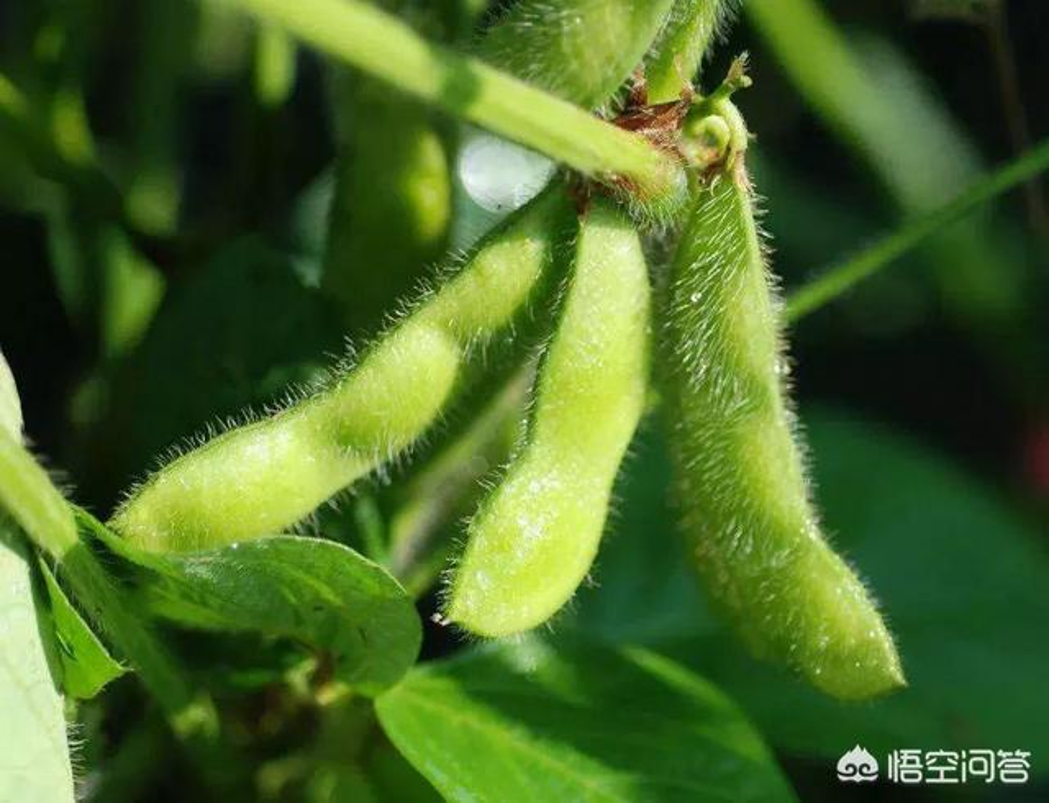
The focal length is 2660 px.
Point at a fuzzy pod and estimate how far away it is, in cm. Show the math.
Pixel: (756, 459)
Endpoints: (702, 184), (825, 690)
Span in pixels = sqrt((825 - 702)^2 + (690 - 184)^2) = 521 px
True span: about 5.0 cm
Depth = focal length * true span / span in pixels = 2660 * 5.0 / 521 = 25.5 cm
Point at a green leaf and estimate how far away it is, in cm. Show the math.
Pixel: (289, 600)
Endpoints: (92, 528), (420, 636)
Span in pixels = sqrt((420 - 92)^2 + (636 - 528)^2) = 345 px
True span: about 3.2 cm
Depth = focal length * true span / span in pixels = 2660 * 3.2 / 345 = 24.7 cm
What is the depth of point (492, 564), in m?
0.236
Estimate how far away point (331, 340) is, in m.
0.283
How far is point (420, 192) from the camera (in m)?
0.278
